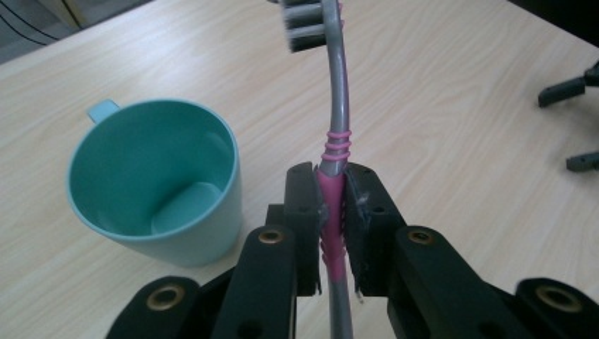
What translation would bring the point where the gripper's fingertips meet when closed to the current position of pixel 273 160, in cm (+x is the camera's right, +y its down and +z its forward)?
(-3.4, -1.6, 16.9)

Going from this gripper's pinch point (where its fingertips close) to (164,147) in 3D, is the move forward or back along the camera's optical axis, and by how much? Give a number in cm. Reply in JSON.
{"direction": "forward", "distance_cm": 9.5}

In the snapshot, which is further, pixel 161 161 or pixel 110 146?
pixel 161 161

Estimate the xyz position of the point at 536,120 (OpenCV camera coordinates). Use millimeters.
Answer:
(260, -54, 334)

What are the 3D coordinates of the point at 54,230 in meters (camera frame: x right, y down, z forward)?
(-0.191, 0.048, 0.237)

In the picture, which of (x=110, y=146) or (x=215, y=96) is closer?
(x=110, y=146)

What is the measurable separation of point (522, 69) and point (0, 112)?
1.842 ft

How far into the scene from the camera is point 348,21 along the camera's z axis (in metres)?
0.39

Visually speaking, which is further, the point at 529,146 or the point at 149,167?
the point at 529,146

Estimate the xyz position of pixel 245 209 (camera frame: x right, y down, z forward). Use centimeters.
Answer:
(-4.6, 3.4, 25.8)

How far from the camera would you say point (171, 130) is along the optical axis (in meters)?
0.20

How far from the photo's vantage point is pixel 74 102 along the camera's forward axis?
29.6cm

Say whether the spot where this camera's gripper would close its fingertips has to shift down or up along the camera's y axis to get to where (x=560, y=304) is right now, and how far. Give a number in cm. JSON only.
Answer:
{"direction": "down", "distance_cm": 1.7}

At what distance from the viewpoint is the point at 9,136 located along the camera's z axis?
273 millimetres

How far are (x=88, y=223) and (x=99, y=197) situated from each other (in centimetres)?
4.0

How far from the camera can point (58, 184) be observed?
25.5cm

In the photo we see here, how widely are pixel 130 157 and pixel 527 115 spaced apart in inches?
15.41

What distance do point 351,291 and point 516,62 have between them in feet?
1.16

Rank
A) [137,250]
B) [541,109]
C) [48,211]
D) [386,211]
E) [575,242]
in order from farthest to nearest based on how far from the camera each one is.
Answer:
[541,109]
[575,242]
[48,211]
[137,250]
[386,211]

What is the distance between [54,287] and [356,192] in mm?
246

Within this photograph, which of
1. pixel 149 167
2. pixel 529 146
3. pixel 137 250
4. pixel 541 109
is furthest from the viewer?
pixel 541 109

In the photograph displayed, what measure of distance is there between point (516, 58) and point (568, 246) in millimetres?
240

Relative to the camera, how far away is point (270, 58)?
0.35 meters

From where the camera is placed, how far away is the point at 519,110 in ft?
1.11

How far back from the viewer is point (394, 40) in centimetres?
37.9

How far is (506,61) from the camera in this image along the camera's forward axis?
0.38 metres

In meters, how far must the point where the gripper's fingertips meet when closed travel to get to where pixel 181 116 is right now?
0.12
